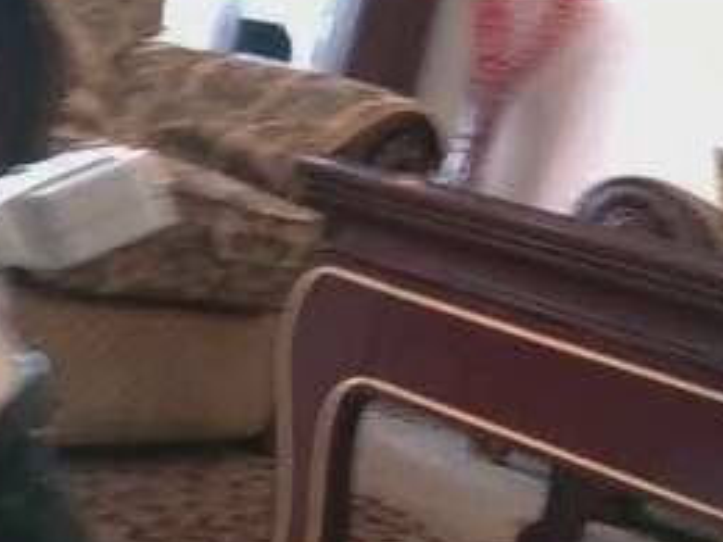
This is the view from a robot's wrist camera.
How far does the point at (226, 454) lie from the point of view of this shot? A rough figure will do. Reply in plain English. -> I'd estimate 6 feet.
Measure the straight-line distance from the point at (76, 323) to the point at (613, 34). A rough figure will do. Reply in plain English. -> Approximately 7 feet.
Guess how far the point at (76, 323) is from the lens. A rough figure will do. Reply in plain English. -> Around 5 feet.
how far is it the point at (307, 220) to the point at (332, 312)
A rough figure will do. Reply in plain English. -> approx 2 feet
The point at (613, 34) — depth? A rough figure will do. Reply in plain English. -> The point at (613, 34) sits about 10 feet away.
How far apart, point to point, are the point at (93, 393) and the point at (190, 56)? A rough figure will do. Reply in plain English. -> Approximately 3 feet.
